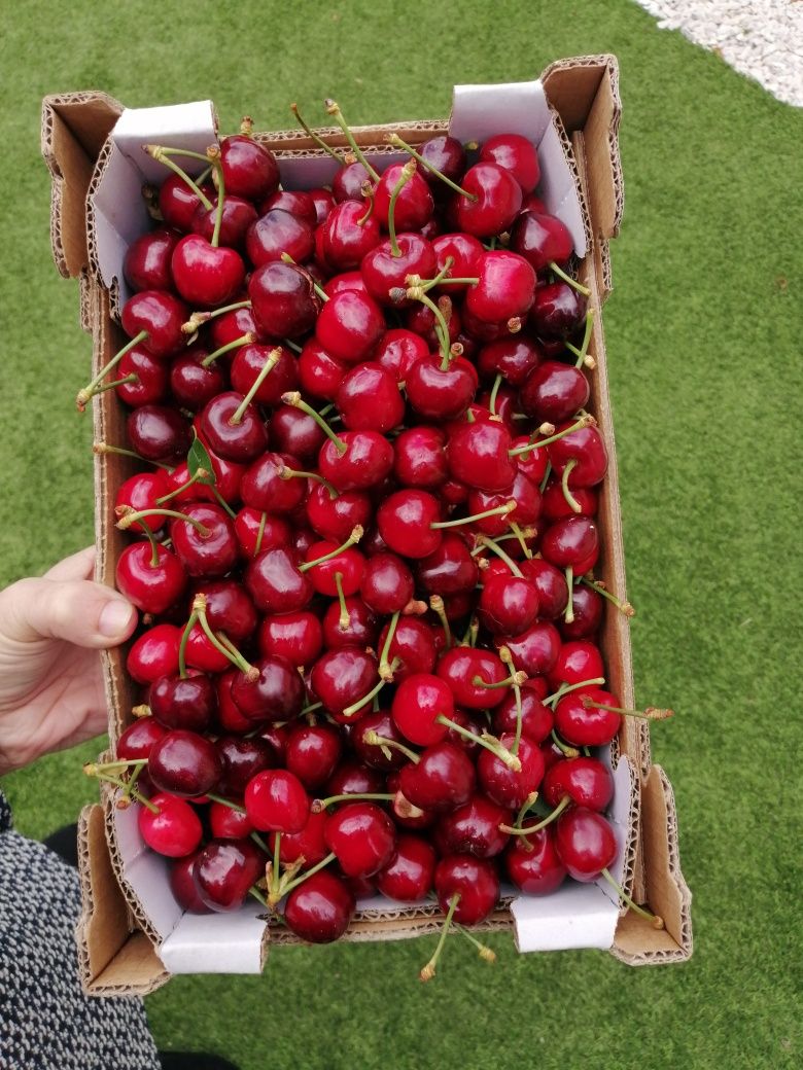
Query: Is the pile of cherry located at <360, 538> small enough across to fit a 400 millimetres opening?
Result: Yes.
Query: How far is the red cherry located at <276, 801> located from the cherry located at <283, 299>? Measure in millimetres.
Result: 171
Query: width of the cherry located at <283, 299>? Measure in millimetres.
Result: 28
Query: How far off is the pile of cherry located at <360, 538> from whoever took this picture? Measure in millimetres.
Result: 422
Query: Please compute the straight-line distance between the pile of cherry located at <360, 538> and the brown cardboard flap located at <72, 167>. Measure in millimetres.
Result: 177
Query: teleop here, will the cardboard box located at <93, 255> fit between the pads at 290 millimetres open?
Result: Yes.
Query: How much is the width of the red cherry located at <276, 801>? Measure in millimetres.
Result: 24
